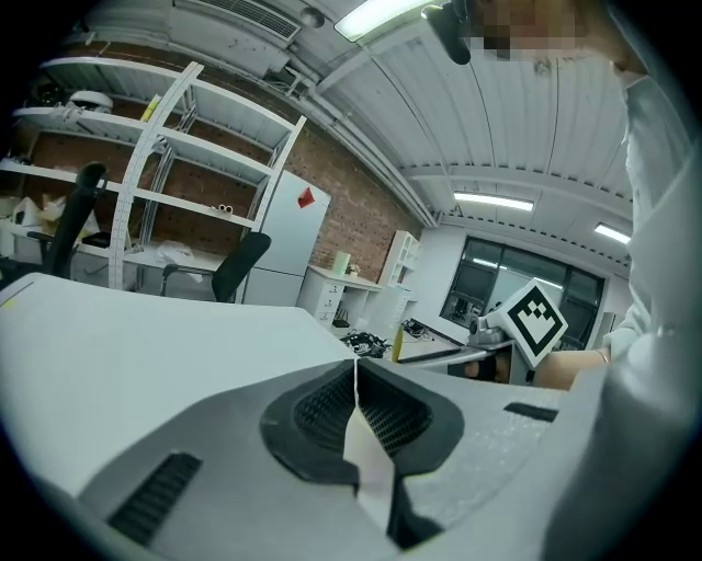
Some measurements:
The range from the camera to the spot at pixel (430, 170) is 2.28 metres.
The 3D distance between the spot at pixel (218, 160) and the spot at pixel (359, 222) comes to 2.12 metres.
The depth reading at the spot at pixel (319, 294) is 1.93 metres.
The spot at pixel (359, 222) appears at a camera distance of 2.71 metres.
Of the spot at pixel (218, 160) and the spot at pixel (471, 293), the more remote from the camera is the spot at pixel (471, 293).
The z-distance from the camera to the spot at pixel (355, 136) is 1.76 metres.
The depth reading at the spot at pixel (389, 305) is 3.24 metres.
